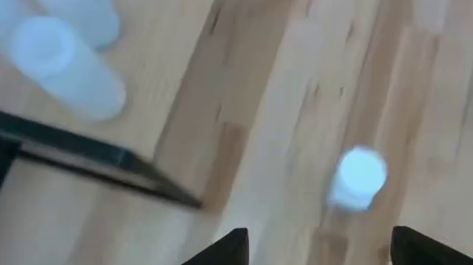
If a background remover erased everything farther away than the nearer of the white bottle at column 51, row 55 and the white cap at column 361, row 173, would the white bottle at column 51, row 55 be erased?
no
If a spotlight sweeping sideways lit the white cap at column 361, row 173 first and then the white bottle at column 51, row 55, which way was it moving, right or left?
left
Would pushing the white bottle at column 51, row 55 to the left, as seen from the camera, move it toward the white cap at column 361, row 173?
no
Using a depth slice that isolates whichever of the white cap at column 361, row 173 and the white bottle at column 51, row 55 is nearer, would the slice contain the white bottle at column 51, row 55?
yes
Ranked by vertical place in the image, with rank 1 nearest the top edge, which of the white cap at column 361, row 173 or the white bottle at column 51, row 55 has the lower-numbered rank?
the white bottle
